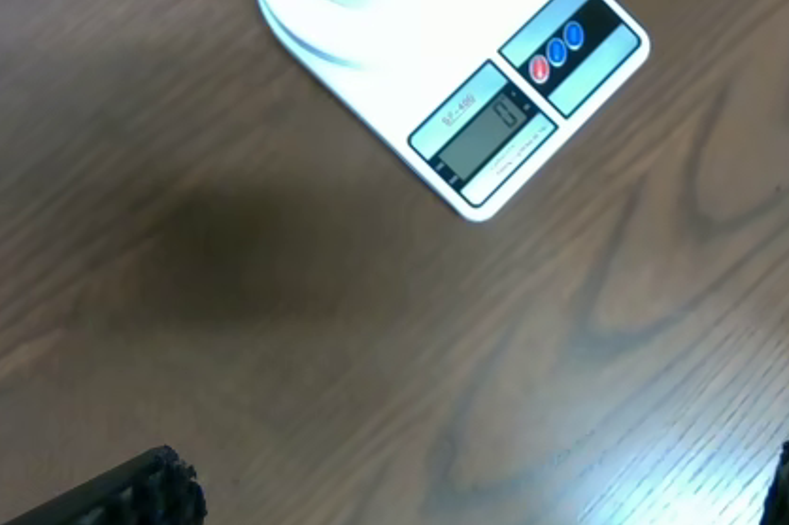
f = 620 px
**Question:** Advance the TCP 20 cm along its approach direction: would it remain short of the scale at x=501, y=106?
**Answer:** Yes.

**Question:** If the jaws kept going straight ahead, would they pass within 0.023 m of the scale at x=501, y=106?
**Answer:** Yes.

